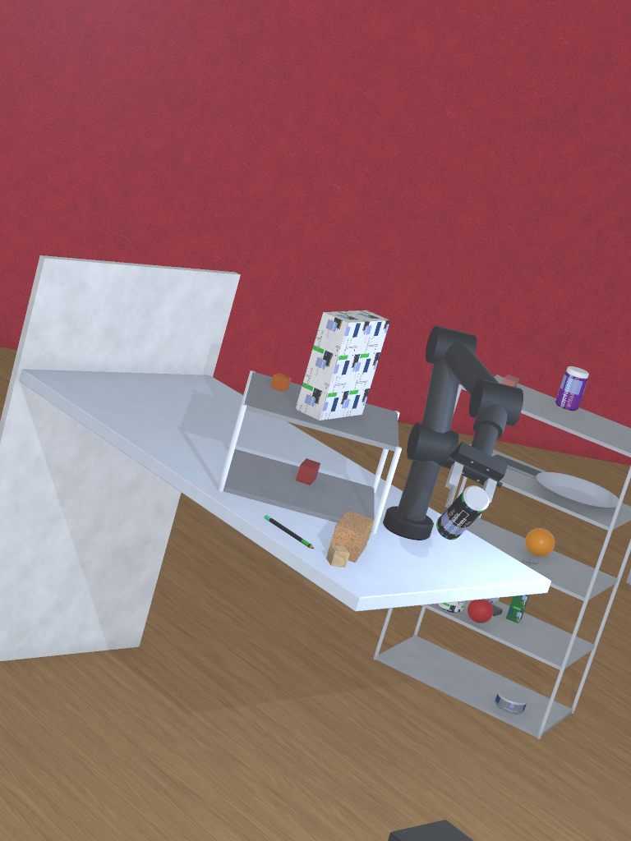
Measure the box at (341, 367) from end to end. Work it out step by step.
Real size: about 23.3 cm
Opposite edges: (326, 419), (358, 311)
Size in pixels = sqrt((358 - 326)^2 + (419 - 311)^2) = 113 px
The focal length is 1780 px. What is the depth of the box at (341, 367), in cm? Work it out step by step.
Distance = focal length * real size / size in pixels = 1780 * 23.3 / 113 = 367.0 cm
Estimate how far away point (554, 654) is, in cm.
485.4
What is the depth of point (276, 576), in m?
5.441
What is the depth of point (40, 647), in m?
4.452
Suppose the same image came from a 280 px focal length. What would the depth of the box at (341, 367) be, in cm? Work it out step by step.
Distance = focal length * real size / size in pixels = 280 * 23.3 / 113 = 57.7 cm
